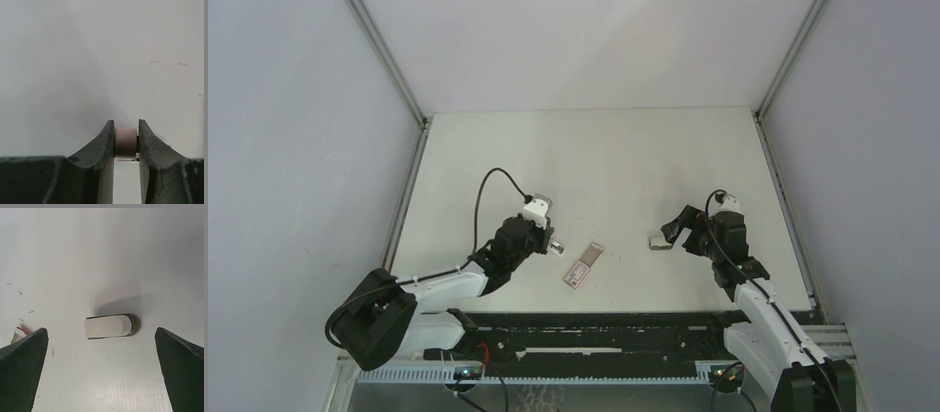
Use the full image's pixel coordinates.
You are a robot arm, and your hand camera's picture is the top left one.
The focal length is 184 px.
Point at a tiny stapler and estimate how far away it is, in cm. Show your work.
Location: (125, 142)
Edges: (125, 128), (125, 157)
Span in the image = 157 − 128 = 29 px
Actual span ≈ 2.0 cm
Distance = focal length × actual span ÷ span in the image = 184 × 2.0 ÷ 29 = 12.7 cm
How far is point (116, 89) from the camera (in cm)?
23.4
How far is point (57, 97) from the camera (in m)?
0.229
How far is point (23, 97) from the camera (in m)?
0.228
